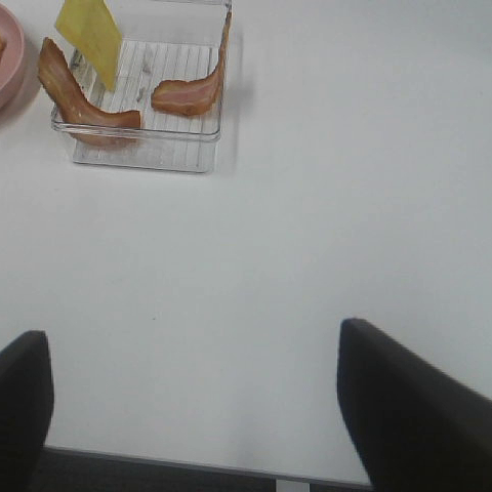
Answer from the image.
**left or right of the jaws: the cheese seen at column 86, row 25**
That's left.

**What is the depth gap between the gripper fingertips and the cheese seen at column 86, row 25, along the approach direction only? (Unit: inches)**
Something like 15.2 in.

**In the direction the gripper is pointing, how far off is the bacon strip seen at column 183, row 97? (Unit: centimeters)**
36.9 cm ahead.

